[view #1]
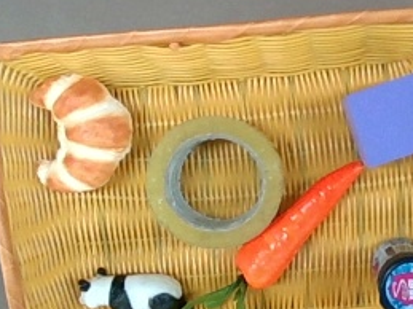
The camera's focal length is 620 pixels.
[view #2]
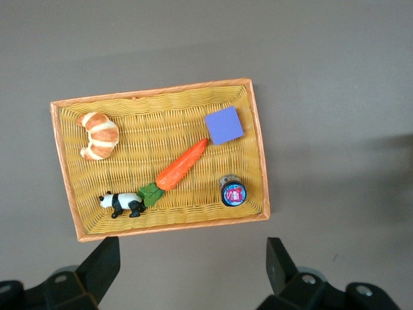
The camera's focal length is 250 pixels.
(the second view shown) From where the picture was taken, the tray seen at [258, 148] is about 48.9 centimetres away.
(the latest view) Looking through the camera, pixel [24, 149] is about 54.0 centimetres away.
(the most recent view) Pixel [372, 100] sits 54.7 centimetres from the camera.
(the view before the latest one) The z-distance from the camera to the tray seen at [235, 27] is 49.8 centimetres.
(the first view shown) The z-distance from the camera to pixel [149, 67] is 54.5 centimetres.
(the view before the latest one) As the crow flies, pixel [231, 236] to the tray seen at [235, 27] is 16.9 centimetres.
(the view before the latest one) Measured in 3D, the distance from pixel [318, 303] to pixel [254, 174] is 13.0 centimetres.
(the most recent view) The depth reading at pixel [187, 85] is 48.0 centimetres.
